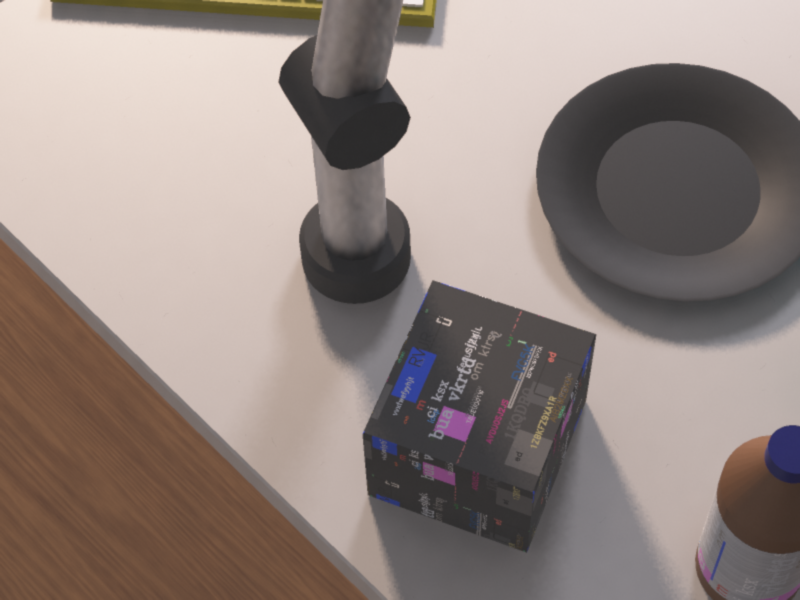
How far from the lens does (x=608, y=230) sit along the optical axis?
1250mm

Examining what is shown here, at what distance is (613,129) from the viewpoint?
50.94 inches

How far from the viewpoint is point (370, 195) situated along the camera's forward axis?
1.147m

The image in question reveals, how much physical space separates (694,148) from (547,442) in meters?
0.320

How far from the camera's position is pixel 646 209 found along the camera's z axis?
1.261 meters

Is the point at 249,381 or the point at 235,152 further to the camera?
the point at 235,152

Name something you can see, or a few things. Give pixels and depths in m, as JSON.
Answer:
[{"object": "plate", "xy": [675, 181], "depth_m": 1.273}]

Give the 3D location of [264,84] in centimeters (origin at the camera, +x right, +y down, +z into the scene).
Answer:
(-10.3, -16.3, 133.0)

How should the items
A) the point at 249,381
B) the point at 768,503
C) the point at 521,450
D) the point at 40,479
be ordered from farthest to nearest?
the point at 40,479 → the point at 249,381 → the point at 521,450 → the point at 768,503

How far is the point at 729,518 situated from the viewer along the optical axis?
1.020 m

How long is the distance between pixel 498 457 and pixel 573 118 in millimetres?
328

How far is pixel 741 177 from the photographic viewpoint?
1273 millimetres

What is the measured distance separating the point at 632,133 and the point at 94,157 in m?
0.398

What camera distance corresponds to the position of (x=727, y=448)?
1168mm

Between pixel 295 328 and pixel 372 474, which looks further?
pixel 295 328

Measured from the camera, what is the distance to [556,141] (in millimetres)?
1280

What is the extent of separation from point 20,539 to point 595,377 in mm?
1092

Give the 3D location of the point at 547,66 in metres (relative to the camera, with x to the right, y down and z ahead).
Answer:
(0.112, -0.177, 1.334)
